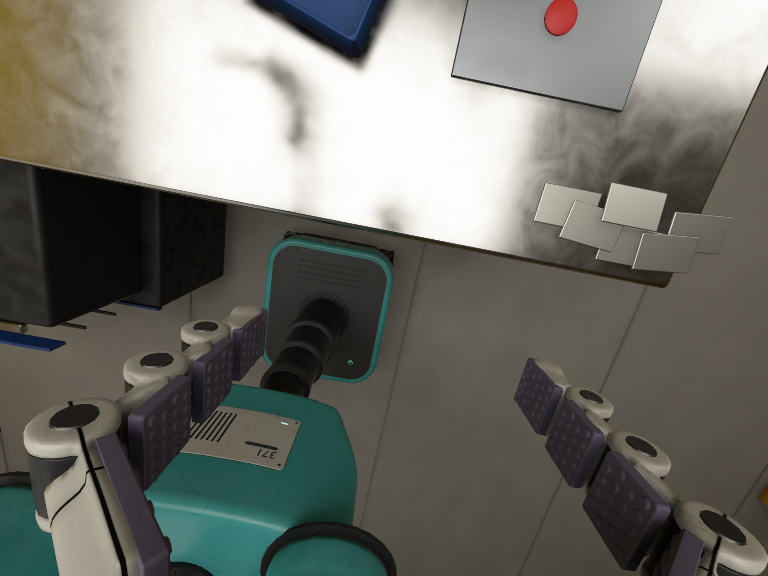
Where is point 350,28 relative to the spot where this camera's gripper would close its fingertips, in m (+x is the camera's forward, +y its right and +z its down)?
(0.311, -0.052, -0.396)

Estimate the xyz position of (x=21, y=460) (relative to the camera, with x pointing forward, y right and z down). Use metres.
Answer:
(1.787, -1.998, 0.951)

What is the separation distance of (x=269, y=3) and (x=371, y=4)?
0.484 ft

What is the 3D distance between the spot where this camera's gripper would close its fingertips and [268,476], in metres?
0.405

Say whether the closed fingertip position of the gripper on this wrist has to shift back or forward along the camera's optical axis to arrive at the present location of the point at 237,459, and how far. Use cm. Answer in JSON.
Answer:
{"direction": "forward", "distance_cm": 30.6}

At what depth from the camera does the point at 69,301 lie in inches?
30.91

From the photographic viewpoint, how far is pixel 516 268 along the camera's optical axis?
4.656 ft

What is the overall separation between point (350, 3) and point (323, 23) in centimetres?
7.7

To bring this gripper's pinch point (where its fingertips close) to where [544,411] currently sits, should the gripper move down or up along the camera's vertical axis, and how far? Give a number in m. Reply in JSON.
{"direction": "down", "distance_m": 0.018}

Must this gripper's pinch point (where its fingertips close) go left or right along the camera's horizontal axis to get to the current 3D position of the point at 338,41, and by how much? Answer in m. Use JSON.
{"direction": "left", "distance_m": 0.067}

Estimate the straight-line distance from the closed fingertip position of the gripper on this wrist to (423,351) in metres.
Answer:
1.435

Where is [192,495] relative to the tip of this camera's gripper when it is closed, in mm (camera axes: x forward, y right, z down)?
(248, -238, 222)

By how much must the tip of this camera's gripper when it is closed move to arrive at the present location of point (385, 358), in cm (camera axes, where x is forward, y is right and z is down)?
(141.2, 0.2, 30.9)

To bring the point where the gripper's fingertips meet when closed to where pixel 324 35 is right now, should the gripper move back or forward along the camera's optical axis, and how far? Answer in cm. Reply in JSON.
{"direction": "forward", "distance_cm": 30.0}

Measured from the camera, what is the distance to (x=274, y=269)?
3.929ft

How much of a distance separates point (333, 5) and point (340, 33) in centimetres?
7.9

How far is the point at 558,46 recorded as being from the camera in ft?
1.495

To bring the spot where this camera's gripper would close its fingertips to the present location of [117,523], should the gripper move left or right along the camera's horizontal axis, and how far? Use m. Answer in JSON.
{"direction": "left", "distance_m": 0.048}

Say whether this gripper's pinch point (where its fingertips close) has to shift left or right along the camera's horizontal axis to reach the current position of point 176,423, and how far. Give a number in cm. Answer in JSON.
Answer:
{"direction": "left", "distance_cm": 6.0}

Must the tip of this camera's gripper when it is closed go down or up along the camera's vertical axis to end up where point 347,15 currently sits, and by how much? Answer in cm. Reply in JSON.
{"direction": "up", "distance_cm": 41.1}
